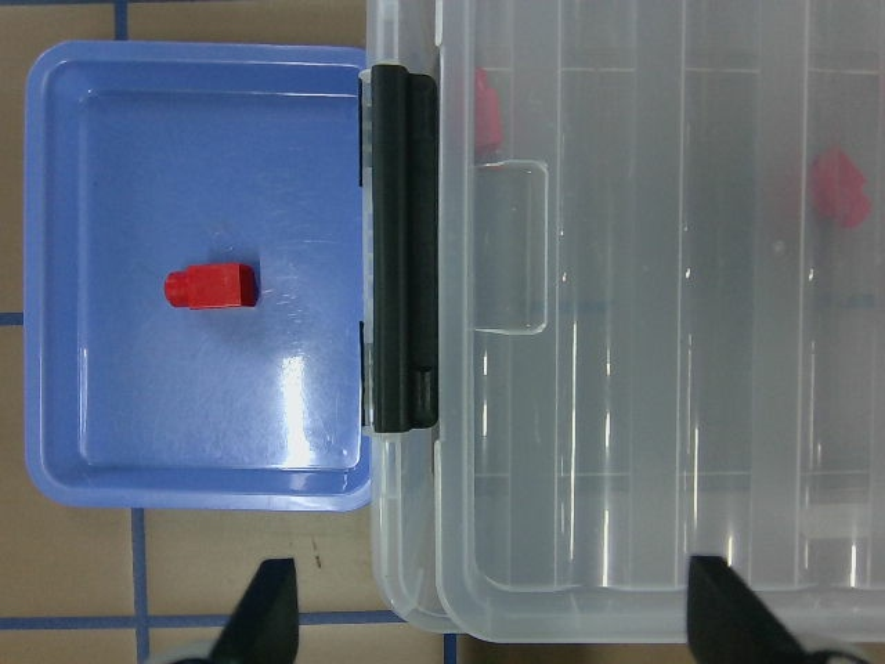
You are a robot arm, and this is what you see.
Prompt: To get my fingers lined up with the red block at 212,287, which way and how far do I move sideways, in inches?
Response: 7.1 inches to the left

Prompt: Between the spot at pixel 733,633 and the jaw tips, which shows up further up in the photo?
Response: the jaw tips

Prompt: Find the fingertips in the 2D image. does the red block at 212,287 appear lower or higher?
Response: higher

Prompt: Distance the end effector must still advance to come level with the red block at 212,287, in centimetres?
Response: 30.4 centimetres

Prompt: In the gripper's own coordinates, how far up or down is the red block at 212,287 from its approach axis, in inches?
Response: 2.4 inches up

